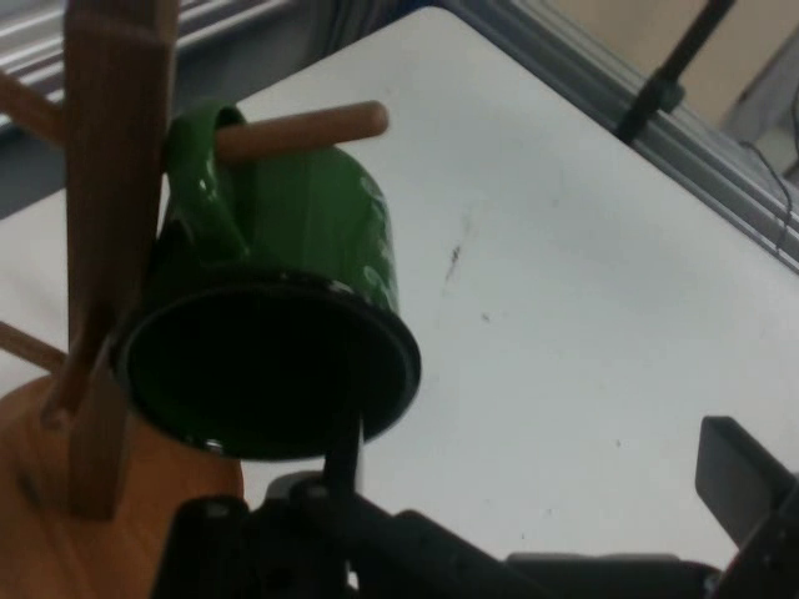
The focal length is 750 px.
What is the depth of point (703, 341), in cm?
65.8
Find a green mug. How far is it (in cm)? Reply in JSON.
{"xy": [265, 331], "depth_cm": 27.4}
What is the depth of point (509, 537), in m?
0.487
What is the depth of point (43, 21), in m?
0.627
